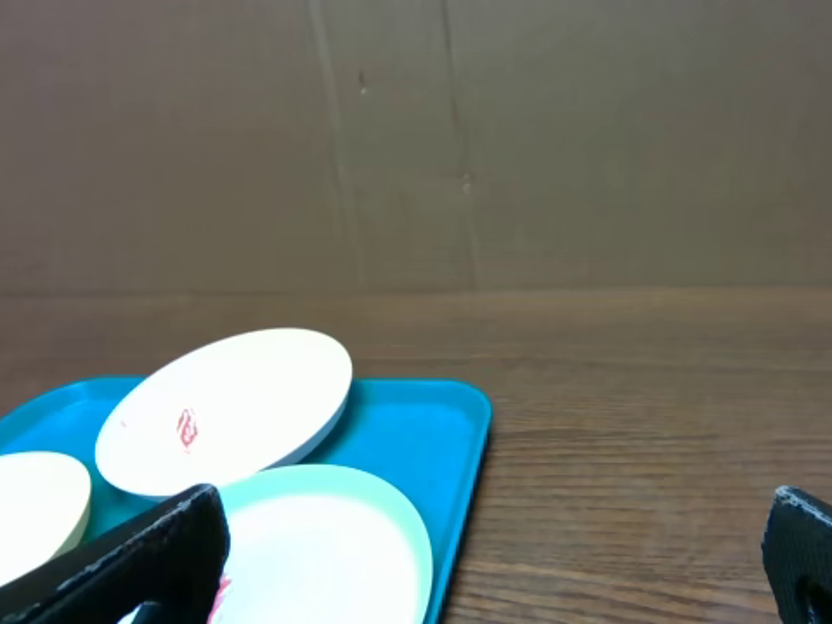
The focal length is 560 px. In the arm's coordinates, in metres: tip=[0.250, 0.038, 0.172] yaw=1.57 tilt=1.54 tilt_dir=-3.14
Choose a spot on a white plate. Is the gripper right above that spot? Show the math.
White plate: pixel (229, 415)
Spot straight below the gripper: below the picture
Offset right in the picture ~ -0.229 m
Offset up in the picture ~ 0.291 m
Picture right, in the arm's axes = (cos(yaw), sin(yaw)) = (cos(1.57), sin(1.57)) = (0.001, 1.000)
Picture up, in the arm's axes = (-sin(yaw), cos(yaw)) = (-1.000, 0.001)
Move = offset right * picture right + offset up * picture up = -0.229 * (0.001, 1.000) + 0.291 * (-1.000, 0.001) = (-0.291, -0.229) m
New position = tip + move = (0.250, 0.038) + (-0.291, -0.229) = (-0.041, -0.191) m
Distance to move = sqrt((-0.291)**2 + (-0.229)**2) = 0.370 m
Lined up (within 0.02 m)? 0.370 >= 0.02, so no
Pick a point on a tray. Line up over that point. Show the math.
Tray: pixel (406, 435)
Spot straight below the gripper: below the picture
Offset right in the picture ~ -0.084 m
Offset up in the picture ~ 0.260 m
Picture right, in the arm's axes = (cos(yaw), sin(yaw)) = (cos(1.57), sin(1.57)) = (0.001, 1.000)
Picture up, in the arm's axes = (-sin(yaw), cos(yaw)) = (-1.000, 0.001)
Move = offset right * picture right + offset up * picture up = -0.084 * (0.001, 1.000) + 0.260 * (-1.000, 0.001) = (-0.260, -0.084) m
New position = tip + move = (0.250, 0.038) + (-0.260, -0.084) = (-0.010, -0.046) m
Distance to move = sqrt((-0.260)**2 + (-0.084)**2) = 0.273 m
Already lined up (within 0.02 m)? 0.273 >= 0.02, so no
